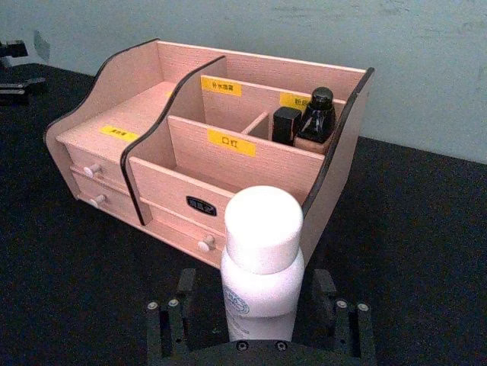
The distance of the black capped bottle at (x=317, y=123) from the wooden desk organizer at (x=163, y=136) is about 0.150 m.
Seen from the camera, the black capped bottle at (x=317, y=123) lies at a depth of 0.239 m.
